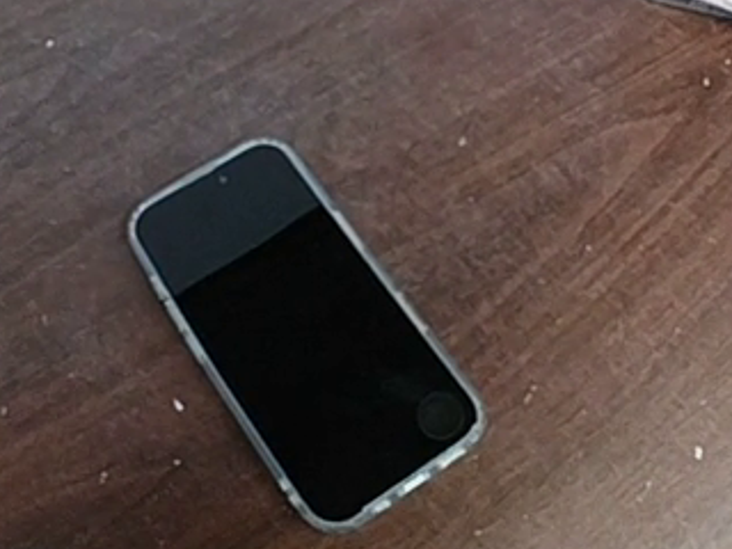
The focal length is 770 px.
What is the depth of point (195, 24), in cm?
36.4
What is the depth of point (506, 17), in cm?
36.9
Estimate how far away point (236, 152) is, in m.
0.314
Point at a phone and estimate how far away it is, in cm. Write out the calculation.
Position in the image: (335, 378)
Endpoints: (217, 387), (384, 276)
Size in pixels = sqrt((384 - 217)^2 + (387 - 276)^2) = 201 px
True size ≈ 7.5 cm
Depth = focal length * true size / size in pixels = 770 * 7.5 / 201 = 28.7 cm
